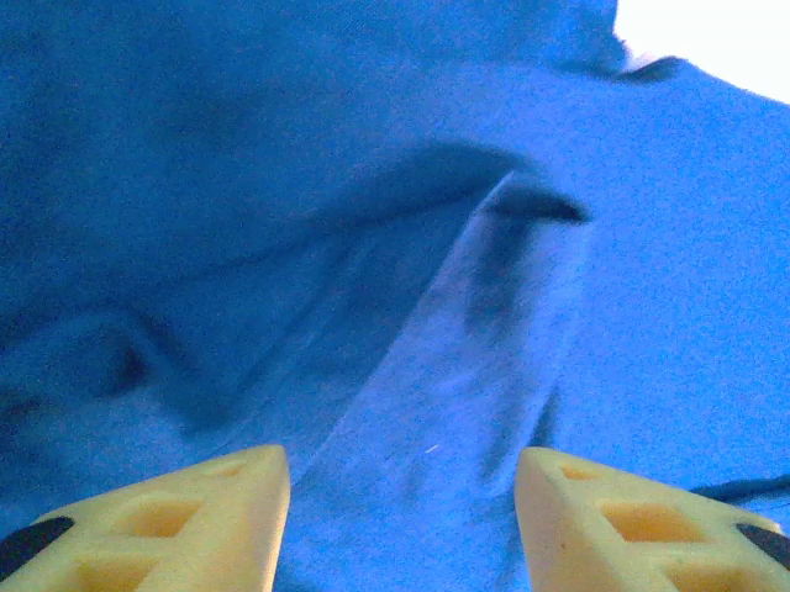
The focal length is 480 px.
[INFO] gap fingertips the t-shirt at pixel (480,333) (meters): 0.08
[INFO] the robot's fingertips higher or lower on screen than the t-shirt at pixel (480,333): lower
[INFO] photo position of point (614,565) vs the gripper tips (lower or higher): lower
